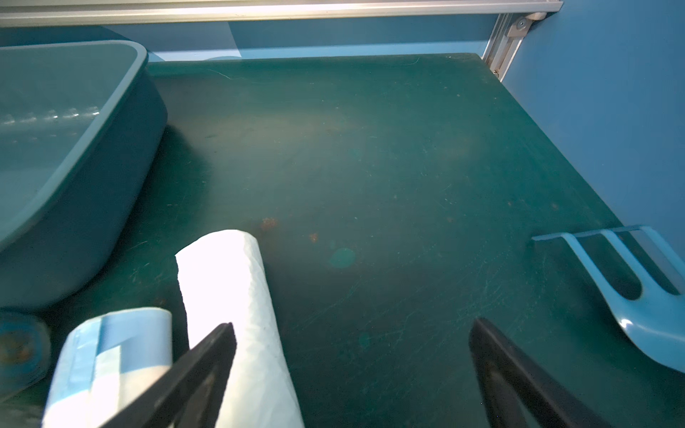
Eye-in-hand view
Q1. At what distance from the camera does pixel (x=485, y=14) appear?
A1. ~0.339 metres

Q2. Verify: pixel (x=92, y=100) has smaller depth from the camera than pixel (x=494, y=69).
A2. Yes

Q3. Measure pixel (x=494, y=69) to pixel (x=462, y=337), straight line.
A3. ~0.378 metres

